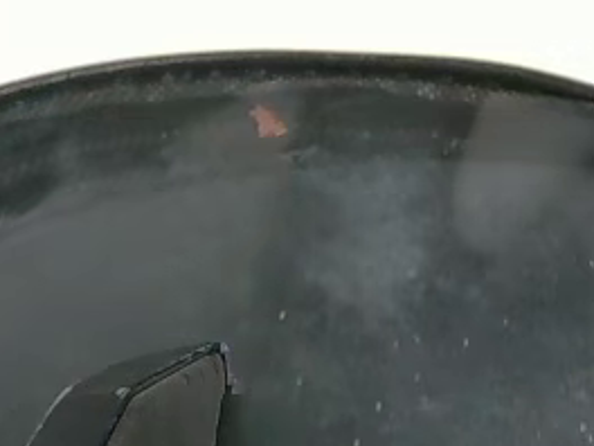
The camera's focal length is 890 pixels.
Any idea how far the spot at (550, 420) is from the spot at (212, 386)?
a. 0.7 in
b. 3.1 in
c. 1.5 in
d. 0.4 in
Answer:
c.
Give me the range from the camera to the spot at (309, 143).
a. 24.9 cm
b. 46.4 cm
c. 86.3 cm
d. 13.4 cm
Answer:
d.
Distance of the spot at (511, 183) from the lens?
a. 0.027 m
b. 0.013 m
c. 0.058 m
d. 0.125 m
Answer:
d.
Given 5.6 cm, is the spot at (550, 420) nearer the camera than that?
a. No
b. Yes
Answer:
a.
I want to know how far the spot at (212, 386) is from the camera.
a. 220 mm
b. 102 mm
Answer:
b.
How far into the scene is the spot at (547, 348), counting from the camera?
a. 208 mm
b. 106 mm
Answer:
b.
